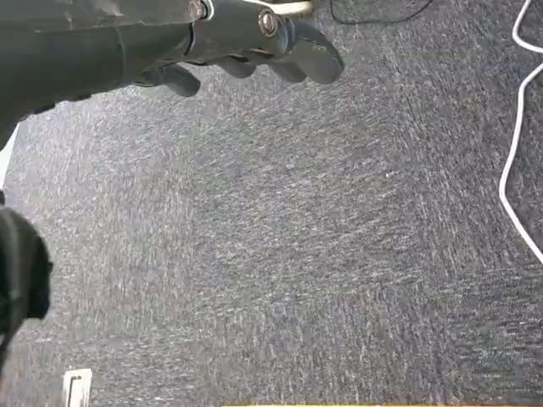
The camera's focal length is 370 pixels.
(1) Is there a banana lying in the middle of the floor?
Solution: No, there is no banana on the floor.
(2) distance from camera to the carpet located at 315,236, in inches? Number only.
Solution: 25.0
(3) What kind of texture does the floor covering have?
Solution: Speckled, with short streaks
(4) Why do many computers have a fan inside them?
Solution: The fan moves air through the computer to keep its parts from overheating.
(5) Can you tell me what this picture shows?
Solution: A dark robotic hand reaches in from the upper left over a grey carpeted floor, with a white cable on the right.
